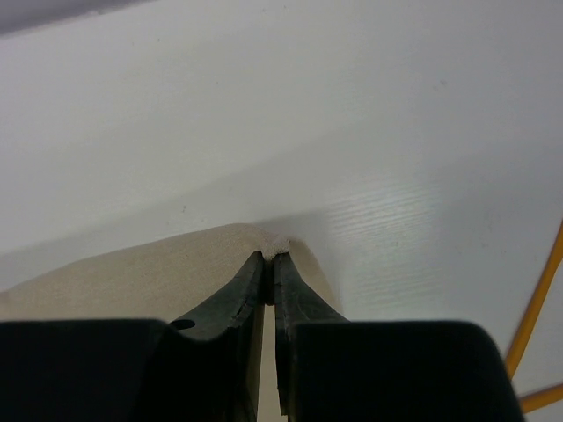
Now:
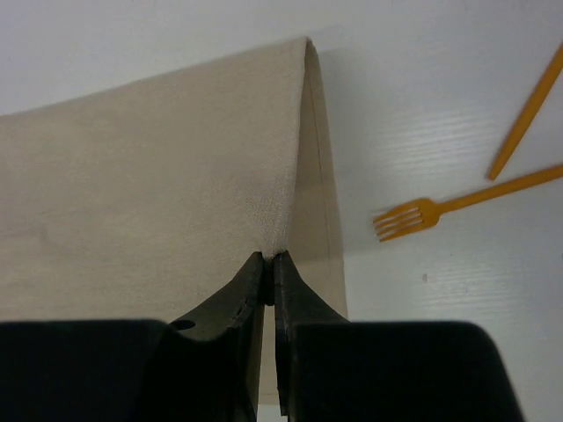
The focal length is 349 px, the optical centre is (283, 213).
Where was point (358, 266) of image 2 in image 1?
out of view
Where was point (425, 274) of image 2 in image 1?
out of view
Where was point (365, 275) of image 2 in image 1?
out of view
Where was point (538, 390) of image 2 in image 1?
out of view
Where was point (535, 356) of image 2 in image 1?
out of view
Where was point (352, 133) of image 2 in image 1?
hidden
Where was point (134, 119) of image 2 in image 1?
hidden
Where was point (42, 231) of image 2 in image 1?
out of view
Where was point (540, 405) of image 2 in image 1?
out of view
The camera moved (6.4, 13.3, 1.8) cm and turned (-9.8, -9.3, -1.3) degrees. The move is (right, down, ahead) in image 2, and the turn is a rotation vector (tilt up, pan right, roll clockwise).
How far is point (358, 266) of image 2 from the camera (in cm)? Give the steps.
In image 1: out of view, so can't triangulate
Estimated depth ~ 27.1 cm
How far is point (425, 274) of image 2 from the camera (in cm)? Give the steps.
In image 1: out of view, so can't triangulate
Estimated depth ~ 25.9 cm
